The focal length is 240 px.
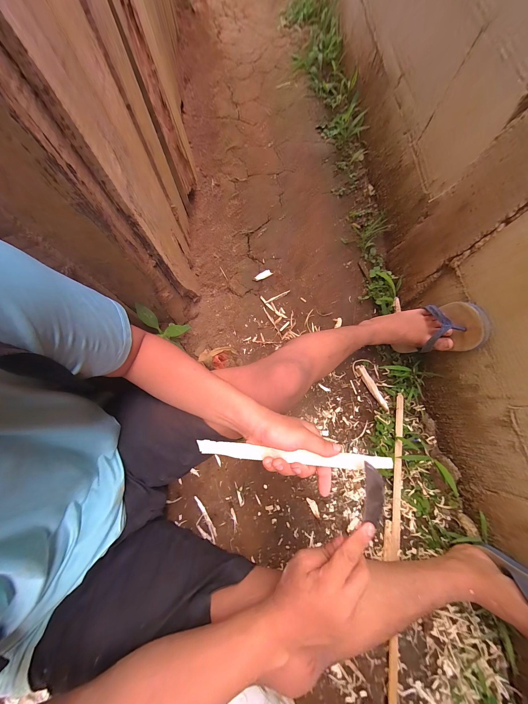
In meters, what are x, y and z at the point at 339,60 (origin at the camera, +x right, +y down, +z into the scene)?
(0.325, -1.253, 1.035)

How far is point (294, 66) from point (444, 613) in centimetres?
194.5

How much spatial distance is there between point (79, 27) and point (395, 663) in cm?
104.9

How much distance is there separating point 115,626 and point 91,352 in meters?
0.336

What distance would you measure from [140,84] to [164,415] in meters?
0.525

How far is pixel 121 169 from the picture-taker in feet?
0.949

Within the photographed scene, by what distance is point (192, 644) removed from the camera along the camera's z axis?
0.265m

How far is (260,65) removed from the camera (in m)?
1.120

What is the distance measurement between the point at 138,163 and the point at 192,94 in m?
0.982

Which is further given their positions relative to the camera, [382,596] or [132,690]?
[382,596]

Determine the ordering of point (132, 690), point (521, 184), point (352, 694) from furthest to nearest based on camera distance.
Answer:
point (352, 694)
point (521, 184)
point (132, 690)

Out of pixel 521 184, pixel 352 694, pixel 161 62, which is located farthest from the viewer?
pixel 161 62

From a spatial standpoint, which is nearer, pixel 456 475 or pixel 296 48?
pixel 456 475

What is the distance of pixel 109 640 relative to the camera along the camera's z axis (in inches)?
11.31

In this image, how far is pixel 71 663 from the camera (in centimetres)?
28.0

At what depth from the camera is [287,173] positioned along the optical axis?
867 mm

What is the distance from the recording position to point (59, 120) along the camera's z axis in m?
0.204

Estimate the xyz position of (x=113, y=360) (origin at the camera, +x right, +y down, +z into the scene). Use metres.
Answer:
(-0.176, 0.010, 0.281)

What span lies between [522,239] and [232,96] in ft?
3.986

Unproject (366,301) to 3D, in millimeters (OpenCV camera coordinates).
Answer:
(310, -153, 730)

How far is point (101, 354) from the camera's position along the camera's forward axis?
0.260 meters

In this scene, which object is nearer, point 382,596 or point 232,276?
point 382,596

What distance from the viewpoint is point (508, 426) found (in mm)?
441
